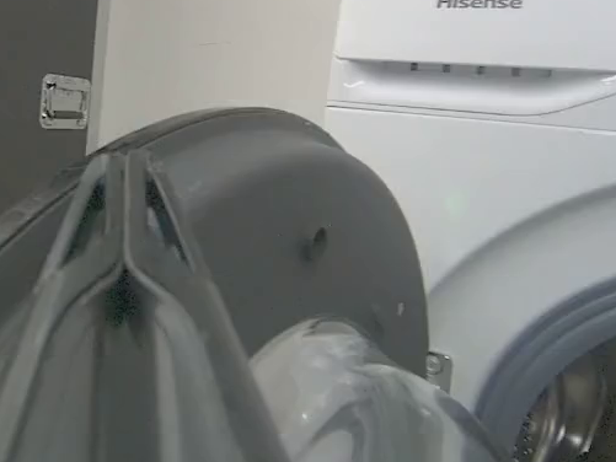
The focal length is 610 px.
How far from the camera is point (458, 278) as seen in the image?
501mm

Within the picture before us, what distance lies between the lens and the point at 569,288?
485 millimetres

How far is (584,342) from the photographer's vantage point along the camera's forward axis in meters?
0.48

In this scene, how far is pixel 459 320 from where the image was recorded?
507 mm

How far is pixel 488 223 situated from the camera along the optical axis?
0.48m

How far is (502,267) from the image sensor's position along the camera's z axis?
493 millimetres
